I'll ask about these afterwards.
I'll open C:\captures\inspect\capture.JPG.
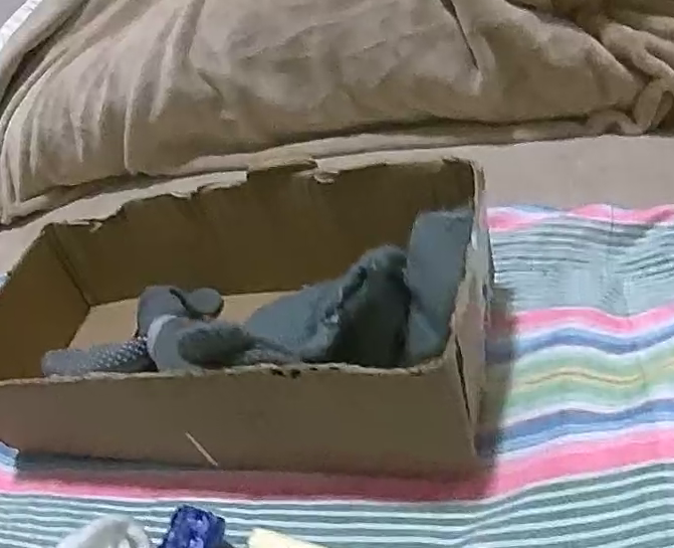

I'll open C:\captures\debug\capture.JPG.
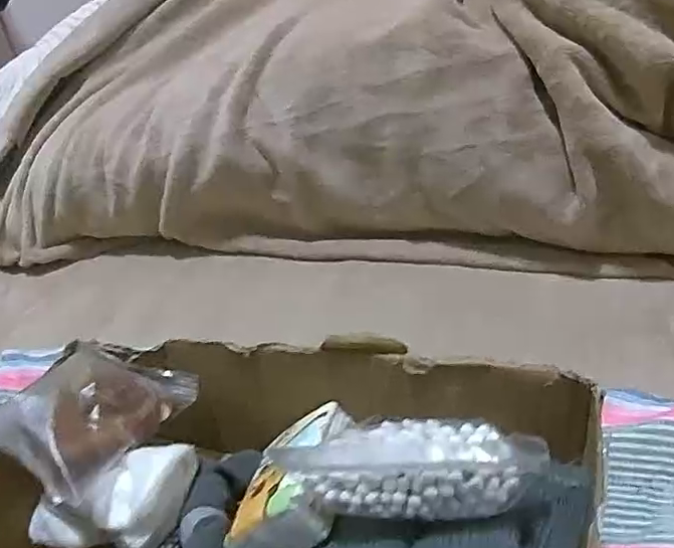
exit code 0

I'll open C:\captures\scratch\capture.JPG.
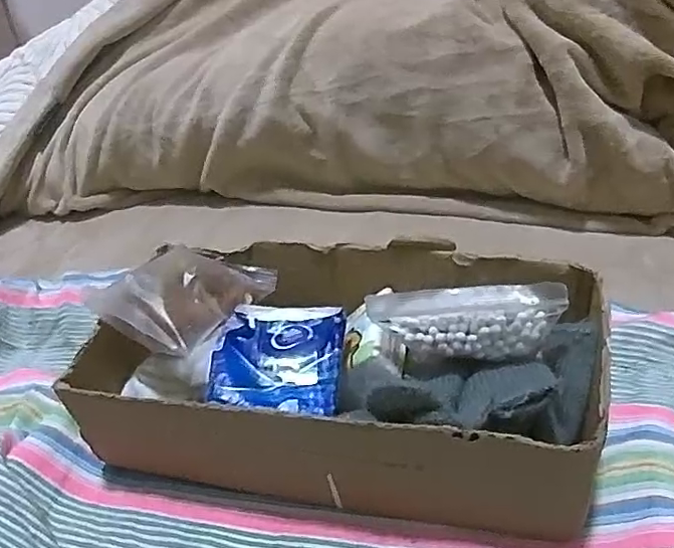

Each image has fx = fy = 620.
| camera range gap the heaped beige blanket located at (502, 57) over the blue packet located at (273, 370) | 0.202 meters |
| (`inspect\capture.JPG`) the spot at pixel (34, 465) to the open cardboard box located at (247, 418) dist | 0.162 meters |
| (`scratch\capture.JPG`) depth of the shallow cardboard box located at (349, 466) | 0.247 meters |
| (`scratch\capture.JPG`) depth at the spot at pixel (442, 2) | 0.516 meters |
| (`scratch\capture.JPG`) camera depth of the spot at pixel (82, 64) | 0.669 meters |
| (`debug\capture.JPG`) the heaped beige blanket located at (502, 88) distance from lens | 0.393 meters |
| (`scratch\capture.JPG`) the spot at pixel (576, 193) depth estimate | 0.481 meters |
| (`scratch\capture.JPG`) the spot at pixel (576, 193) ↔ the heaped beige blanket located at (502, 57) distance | 0.128 meters |
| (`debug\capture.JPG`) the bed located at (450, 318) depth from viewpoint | 0.392 meters |
